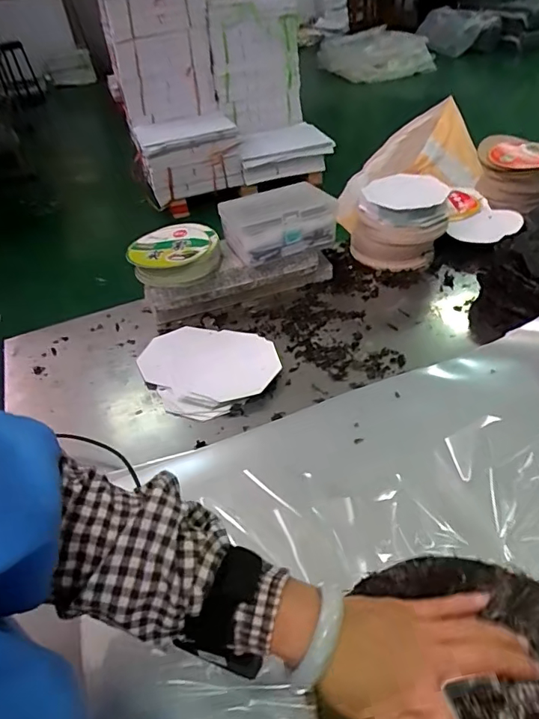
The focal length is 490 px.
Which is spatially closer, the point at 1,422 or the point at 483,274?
the point at 1,422

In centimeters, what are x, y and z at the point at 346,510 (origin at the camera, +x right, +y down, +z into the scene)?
(8.9, 17.6, 56.8)

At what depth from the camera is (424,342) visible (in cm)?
75.1

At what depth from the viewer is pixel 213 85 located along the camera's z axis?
8.054 ft

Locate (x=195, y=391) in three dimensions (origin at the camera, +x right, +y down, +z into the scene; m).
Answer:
(-0.107, 0.046, 0.700)

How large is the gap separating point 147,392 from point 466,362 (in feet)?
1.522

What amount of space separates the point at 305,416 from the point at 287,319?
22.8 centimetres

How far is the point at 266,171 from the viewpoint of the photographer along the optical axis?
2.416 metres

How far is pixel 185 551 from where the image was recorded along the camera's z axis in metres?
0.343

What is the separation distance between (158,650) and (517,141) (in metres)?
1.074

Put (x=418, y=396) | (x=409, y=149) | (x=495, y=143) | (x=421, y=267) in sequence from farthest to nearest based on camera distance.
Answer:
(x=409, y=149), (x=495, y=143), (x=421, y=267), (x=418, y=396)

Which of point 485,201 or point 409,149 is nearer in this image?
point 485,201

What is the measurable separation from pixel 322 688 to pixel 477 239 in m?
0.783

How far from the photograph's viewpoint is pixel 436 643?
0.343m

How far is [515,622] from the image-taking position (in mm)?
369

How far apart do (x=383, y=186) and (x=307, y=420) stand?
505 millimetres

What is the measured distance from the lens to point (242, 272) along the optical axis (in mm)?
818

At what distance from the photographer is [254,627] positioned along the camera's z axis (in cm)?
32.2

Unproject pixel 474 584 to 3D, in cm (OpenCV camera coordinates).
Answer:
(16.2, 17.8, 38.5)

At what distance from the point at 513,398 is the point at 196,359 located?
45.3 cm

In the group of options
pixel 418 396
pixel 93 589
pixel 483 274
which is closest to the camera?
pixel 93 589

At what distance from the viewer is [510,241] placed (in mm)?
809
